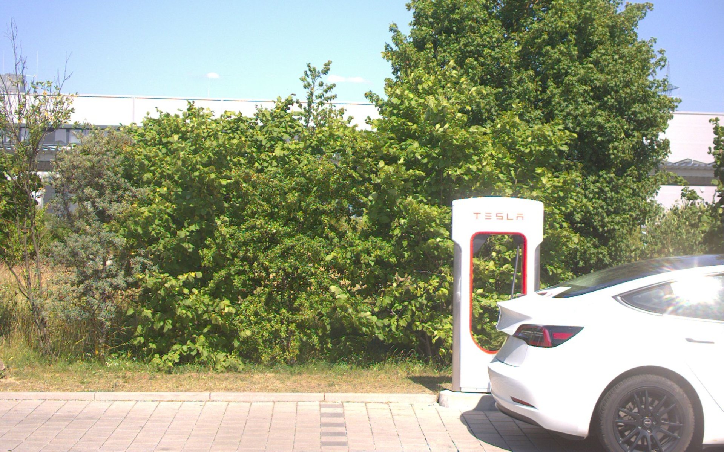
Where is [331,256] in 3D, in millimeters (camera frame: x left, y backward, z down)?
(291, -13344, 356)

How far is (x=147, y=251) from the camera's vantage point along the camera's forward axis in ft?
44.4

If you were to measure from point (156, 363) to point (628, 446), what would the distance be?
6194mm

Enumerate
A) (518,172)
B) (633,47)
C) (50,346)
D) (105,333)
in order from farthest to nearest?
(633,47)
(105,333)
(50,346)
(518,172)

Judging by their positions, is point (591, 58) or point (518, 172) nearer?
point (518, 172)

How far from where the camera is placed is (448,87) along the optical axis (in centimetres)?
1417

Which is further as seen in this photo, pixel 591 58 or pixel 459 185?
pixel 591 58

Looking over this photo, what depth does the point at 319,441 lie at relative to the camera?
9.67 metres

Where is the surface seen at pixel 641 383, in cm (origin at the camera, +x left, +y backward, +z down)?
(-192, -879, 109)

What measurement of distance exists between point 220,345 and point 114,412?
2856mm

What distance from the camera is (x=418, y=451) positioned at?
30.9 feet

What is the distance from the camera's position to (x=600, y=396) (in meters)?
8.80

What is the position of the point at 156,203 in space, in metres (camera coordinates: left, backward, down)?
(2.11, -13.41, -0.19)

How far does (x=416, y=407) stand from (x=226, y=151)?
3.31 meters

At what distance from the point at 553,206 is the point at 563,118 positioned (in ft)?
9.12

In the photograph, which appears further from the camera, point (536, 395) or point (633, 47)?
point (633, 47)

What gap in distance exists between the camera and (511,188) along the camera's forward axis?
1280 centimetres

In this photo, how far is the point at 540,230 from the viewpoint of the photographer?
36.9 feet

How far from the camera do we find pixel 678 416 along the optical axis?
28.8 ft

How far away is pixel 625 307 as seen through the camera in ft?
29.7

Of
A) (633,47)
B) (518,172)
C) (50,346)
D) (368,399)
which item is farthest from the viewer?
(633,47)

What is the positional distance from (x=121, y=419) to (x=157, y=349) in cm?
277

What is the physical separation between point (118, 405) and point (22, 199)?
12.5ft
